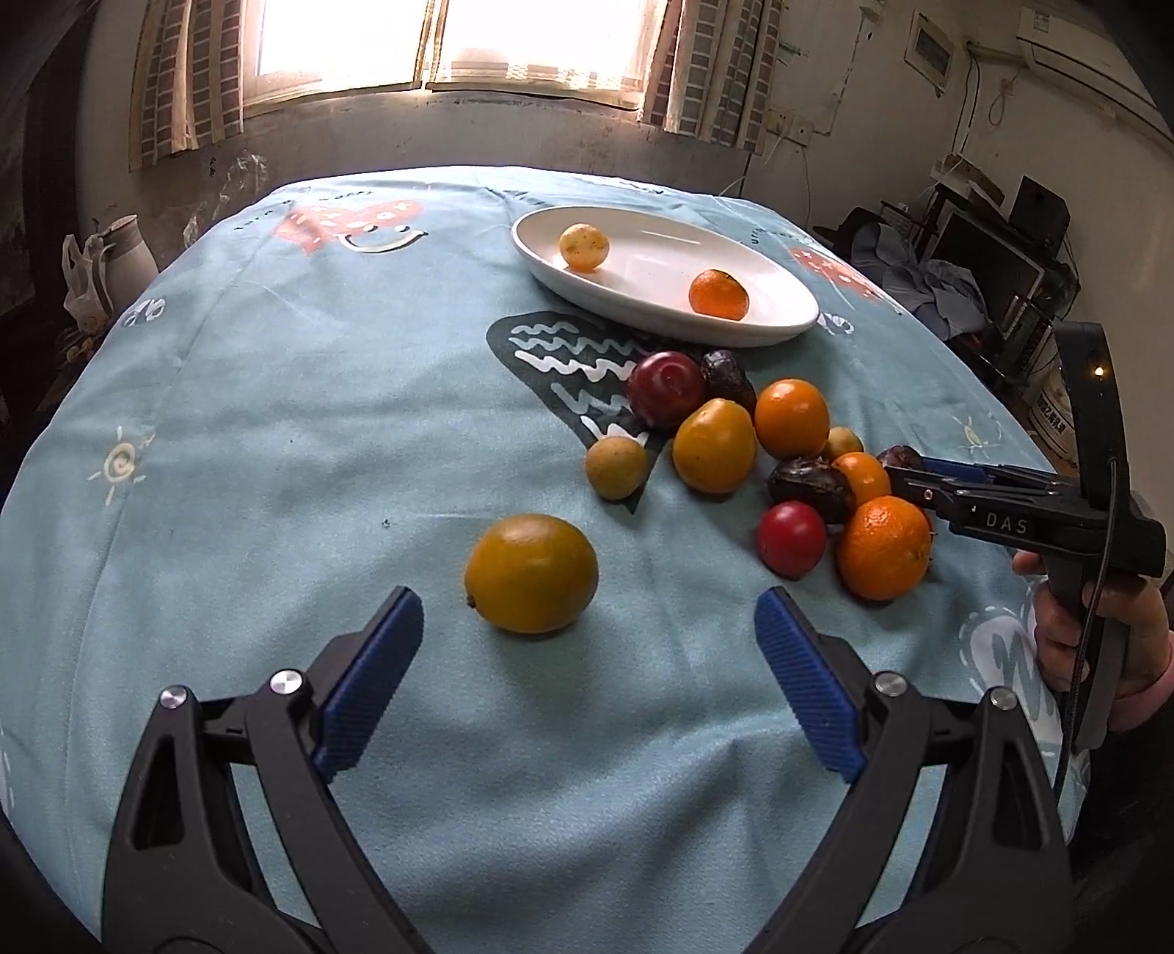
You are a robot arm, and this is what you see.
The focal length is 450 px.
(1) How wide do my fingers need to spread to hold the dull-yellow citrus located at (x=533, y=573) in cm? Tell me briefly.
Solution: About 4.1 centimeters across.
(2) Which one's further back, the dull-yellow citrus located at (x=533, y=573) or the table located at (x=294, y=412)? Tell me briefly.
Solution: Probably the table.
